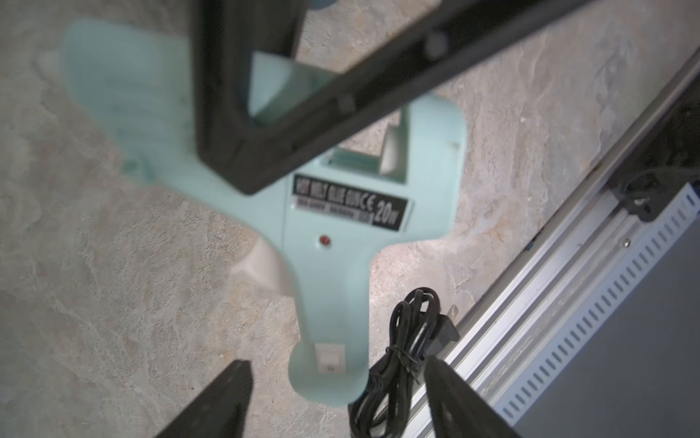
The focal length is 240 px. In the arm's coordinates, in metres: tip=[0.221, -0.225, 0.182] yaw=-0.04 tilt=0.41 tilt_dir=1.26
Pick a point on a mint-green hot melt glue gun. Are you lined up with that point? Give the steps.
Mint-green hot melt glue gun: at (356, 203)
Going straight down, the gripper lands at: (321, 266)
Offset right in the picture ≈ 0.003 m
Offset up in the picture ≈ 0.059 m
Picture right, in the arm's axes = (cos(yaw), sin(yaw)) = (cos(-0.04), sin(-0.04)) = (0.999, -0.040)
Picture up, in the arm's axes = (-sin(yaw), cos(yaw)) = (0.040, 0.999)
Move = offset right · picture right + offset up · picture up = 0.003 · (0.999, -0.040) + 0.059 · (0.040, 0.999) = (0.005, 0.059) m
New position = tip + move = (0.221, -0.225) + (0.005, 0.059) = (0.226, -0.166) m
Length of the move = √(0.005² + 0.059²) = 0.059 m
Lined up (within 0.02 m)? 0.059 ≥ 0.02, so no
